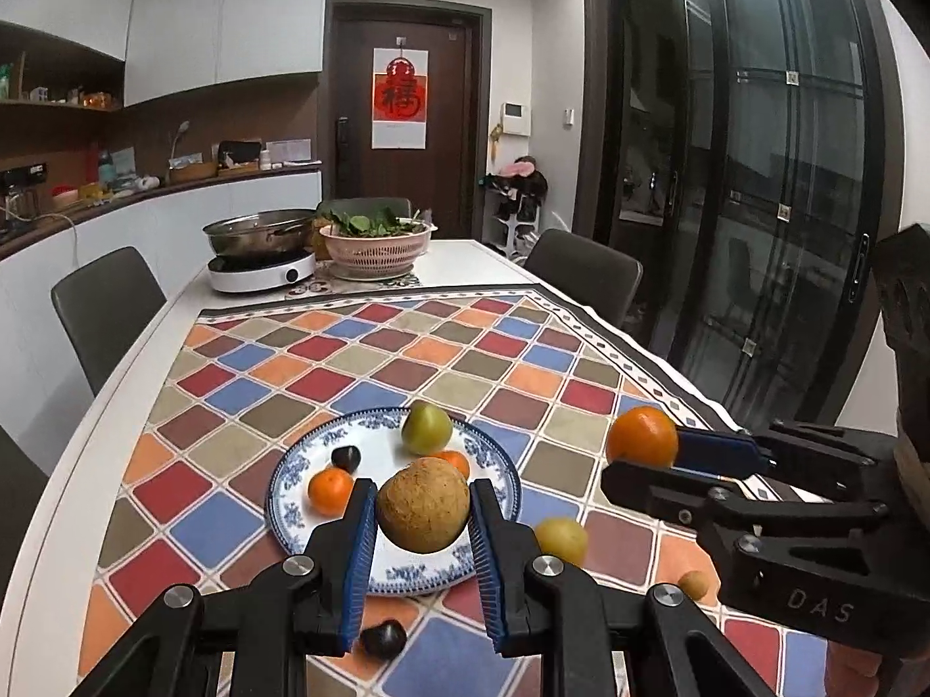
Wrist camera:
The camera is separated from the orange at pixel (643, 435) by 5.5 inches.
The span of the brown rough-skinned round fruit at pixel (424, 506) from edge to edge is 1.1 inches.
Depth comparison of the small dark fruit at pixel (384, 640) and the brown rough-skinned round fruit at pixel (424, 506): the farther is the small dark fruit.
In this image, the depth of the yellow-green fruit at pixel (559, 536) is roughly 10.1 inches.
